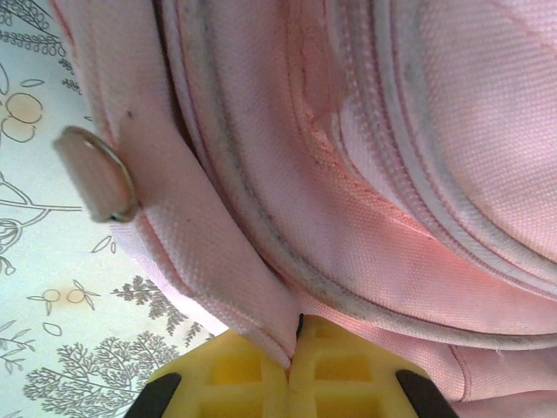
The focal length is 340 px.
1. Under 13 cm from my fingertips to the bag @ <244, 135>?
yes
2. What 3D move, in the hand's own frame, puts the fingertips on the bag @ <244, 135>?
left by 1.0 cm, up by 5.3 cm, forward by 0.9 cm
